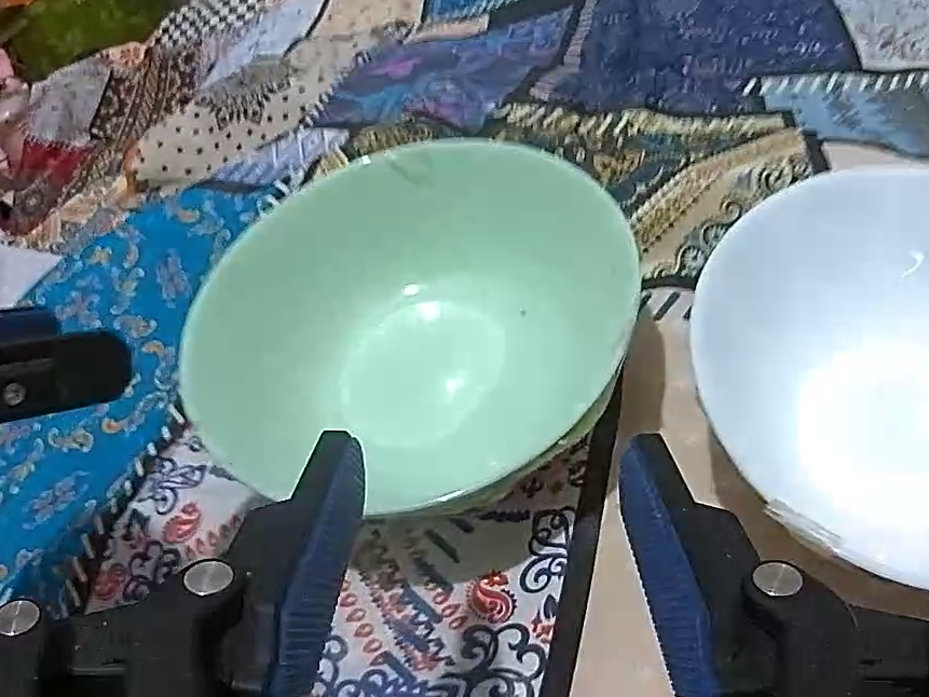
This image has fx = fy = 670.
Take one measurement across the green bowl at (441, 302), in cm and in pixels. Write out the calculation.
True size ≈ 14.0 cm
Edges: (218, 461), (612, 199)
Size in pixels = √((612 − 218)² + (461 − 199)²) = 473 px
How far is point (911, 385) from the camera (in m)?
0.180
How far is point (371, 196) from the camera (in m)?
0.248
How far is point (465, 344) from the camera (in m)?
0.237
